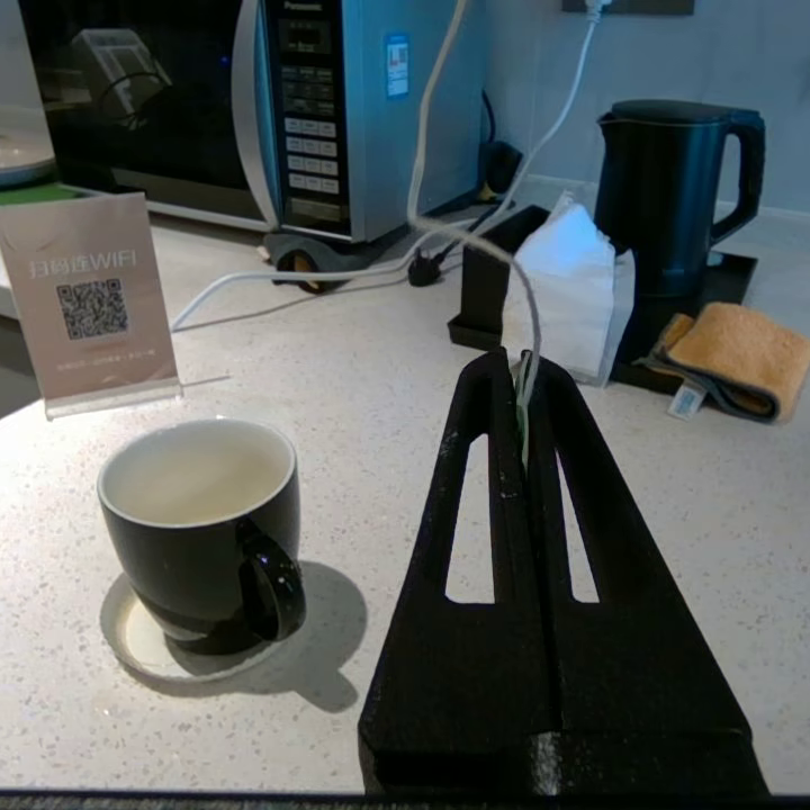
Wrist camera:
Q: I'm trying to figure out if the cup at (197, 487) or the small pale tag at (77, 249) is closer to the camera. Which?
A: Looks like the cup.
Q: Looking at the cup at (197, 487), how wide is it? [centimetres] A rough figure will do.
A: Around 8 centimetres across.
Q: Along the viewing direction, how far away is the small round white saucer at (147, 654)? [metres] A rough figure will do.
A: Around 0.37 metres.
